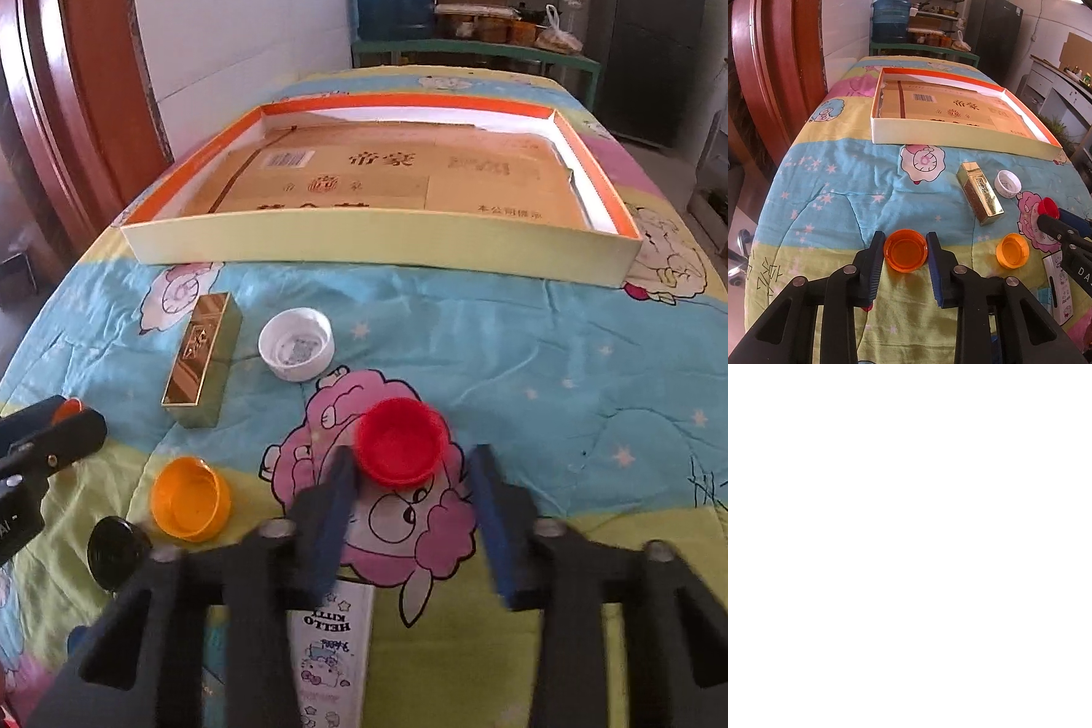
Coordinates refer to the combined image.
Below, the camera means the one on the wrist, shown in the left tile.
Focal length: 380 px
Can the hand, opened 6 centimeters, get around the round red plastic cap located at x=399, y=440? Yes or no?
Yes

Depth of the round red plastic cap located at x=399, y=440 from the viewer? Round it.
13 centimeters

